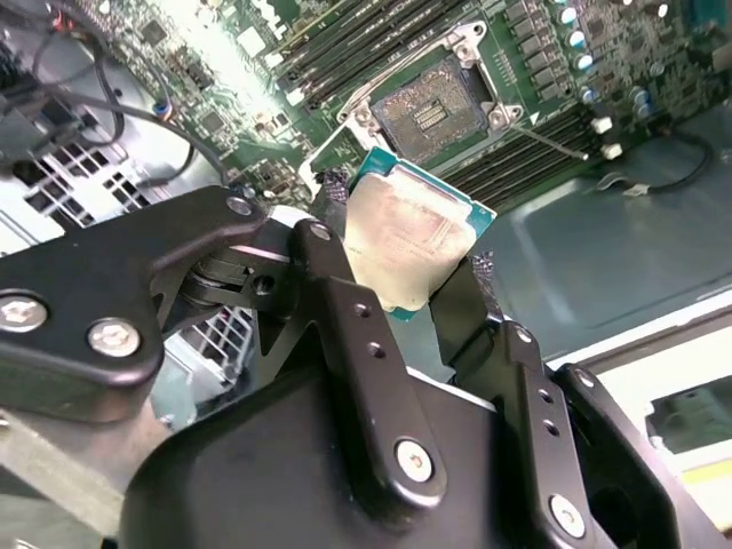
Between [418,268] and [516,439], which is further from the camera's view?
[418,268]

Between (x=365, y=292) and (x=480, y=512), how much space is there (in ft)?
0.146

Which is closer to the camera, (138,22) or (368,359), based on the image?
(368,359)

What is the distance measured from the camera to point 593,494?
0.095m

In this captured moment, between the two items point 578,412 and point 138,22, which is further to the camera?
point 138,22

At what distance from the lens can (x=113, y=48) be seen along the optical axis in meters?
0.271

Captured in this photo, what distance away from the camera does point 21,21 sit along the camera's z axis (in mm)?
251

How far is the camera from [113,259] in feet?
0.238

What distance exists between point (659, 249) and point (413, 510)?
0.755ft

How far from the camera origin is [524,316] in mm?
249

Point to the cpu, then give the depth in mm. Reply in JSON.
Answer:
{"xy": [411, 236], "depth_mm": 143}

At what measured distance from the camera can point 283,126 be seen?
0.973ft

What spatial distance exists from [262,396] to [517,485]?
0.043 meters

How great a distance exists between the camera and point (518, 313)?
0.252 meters

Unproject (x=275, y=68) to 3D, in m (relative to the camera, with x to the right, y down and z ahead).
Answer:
(-0.054, -0.124, 0.275)

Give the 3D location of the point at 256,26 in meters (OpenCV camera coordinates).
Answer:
(-0.063, -0.143, 0.263)

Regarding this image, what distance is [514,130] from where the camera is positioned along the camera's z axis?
0.294m

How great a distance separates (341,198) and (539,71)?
200 mm
